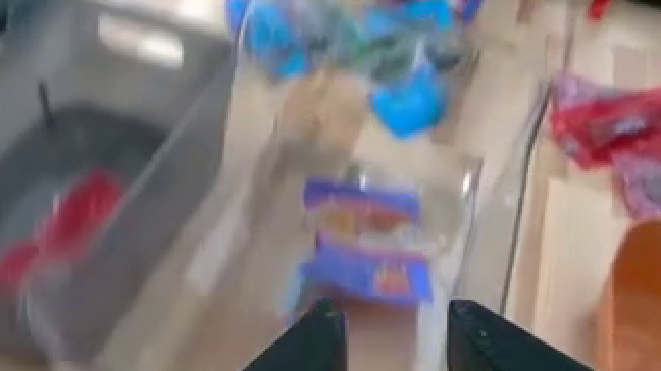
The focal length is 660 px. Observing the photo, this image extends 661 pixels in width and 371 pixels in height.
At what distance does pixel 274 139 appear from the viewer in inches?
17.53

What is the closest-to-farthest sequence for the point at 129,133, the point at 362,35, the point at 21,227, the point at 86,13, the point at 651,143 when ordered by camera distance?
1. the point at 21,227
2. the point at 86,13
3. the point at 129,133
4. the point at 651,143
5. the point at 362,35

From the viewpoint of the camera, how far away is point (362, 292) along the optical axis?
0.343m

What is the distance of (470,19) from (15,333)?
0.441 m

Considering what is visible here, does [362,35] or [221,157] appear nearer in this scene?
[221,157]

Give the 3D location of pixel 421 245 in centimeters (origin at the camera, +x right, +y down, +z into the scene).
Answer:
(5.3, 3.6, 38.8)

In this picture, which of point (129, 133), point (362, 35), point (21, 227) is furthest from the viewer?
point (362, 35)

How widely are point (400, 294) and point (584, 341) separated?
109mm

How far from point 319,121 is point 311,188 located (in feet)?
0.275

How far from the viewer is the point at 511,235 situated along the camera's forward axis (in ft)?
1.344

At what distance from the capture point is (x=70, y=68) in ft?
1.397

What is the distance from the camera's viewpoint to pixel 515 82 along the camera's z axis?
522mm

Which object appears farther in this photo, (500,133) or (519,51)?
(519,51)

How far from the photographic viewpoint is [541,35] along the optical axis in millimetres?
575

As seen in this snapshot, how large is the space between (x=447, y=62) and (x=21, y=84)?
1.007ft

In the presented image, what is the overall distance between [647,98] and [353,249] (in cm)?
28.3

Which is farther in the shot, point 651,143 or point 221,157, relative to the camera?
point 651,143

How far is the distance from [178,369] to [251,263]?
75mm

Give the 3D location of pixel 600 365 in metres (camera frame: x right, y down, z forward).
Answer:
(0.136, 0.091, 0.326)

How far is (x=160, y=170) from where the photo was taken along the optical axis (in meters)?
0.311

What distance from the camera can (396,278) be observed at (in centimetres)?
35.7

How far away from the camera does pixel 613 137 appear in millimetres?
474

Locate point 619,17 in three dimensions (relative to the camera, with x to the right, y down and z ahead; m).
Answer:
(0.267, -0.156, 0.613)
